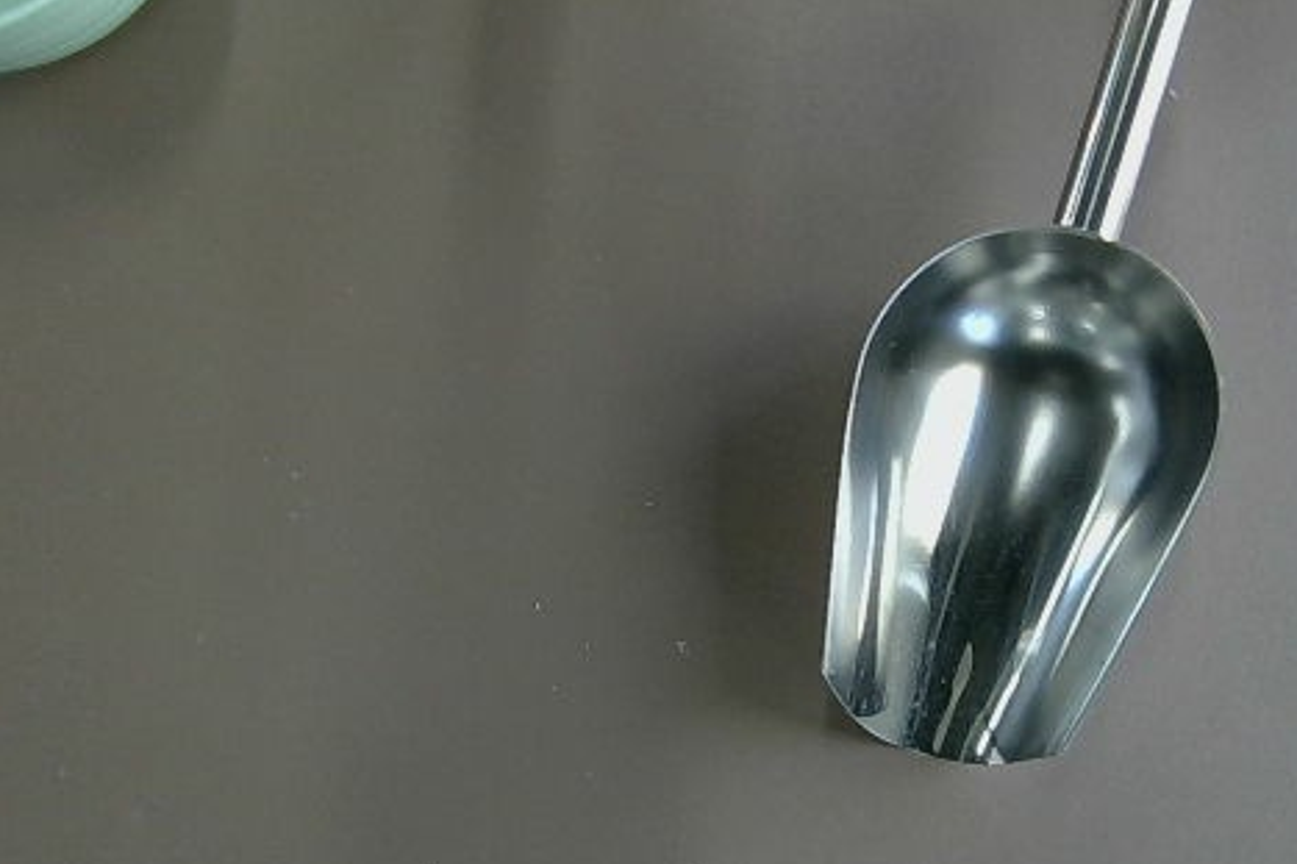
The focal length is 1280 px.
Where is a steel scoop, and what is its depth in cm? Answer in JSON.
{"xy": [1034, 393], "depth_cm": 35.8}
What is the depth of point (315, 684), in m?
0.369
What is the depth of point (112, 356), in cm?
38.6
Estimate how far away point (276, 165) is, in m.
0.394
